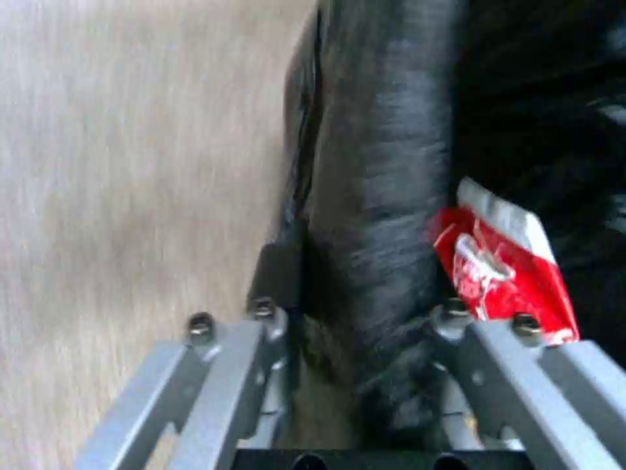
What's the range from the camera to pixel (41, 316) in cm? Tell me briefly.
Looks like 25.3 centimetres.
Say whether pixel (130, 104) is located less than 65 centimetres from the camera that shot this. Write 1 for yes and 0 for no.
1
distance pixel (269, 126) and pixel (41, 316)
[cm] Answer in a sentence.
It's about 23.6 centimetres.
What's the depth to pixel (269, 126) in cm? Answer in a sentence.
I'd say 34.2 centimetres.
If I'm looking through this camera, how far away is pixel (19, 213) in cm? Tell me briefly.
About 25.6 centimetres from the camera.
Compute the norm of the vector from pixel (130, 104) to pixel (102, 113). [cm] Tell me briefly.
Just about 2.4 centimetres.
depth from camera for pixel (102, 113)
[cm] Tell me briefly.
Close to 28.6 centimetres.
Pixel (19, 213) and pixel (105, 376): distance in cm? Answer in a sentence.
It comes to 12.1 centimetres.
